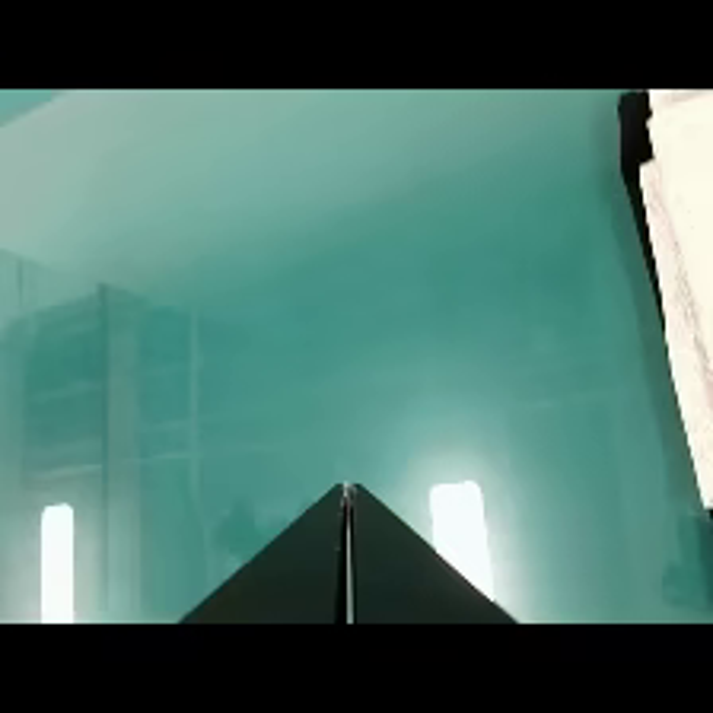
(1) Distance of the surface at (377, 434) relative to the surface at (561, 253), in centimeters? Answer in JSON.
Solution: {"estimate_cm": 14.6}
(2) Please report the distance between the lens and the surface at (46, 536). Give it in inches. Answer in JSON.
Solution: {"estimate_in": 22.5}
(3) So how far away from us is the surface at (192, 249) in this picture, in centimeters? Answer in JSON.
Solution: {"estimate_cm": 53.5}
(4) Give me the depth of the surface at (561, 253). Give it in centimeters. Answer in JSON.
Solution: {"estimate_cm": 39.6}
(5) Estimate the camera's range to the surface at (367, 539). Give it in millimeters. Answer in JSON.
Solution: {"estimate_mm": 134}
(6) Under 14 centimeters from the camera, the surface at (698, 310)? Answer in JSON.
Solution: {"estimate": false}
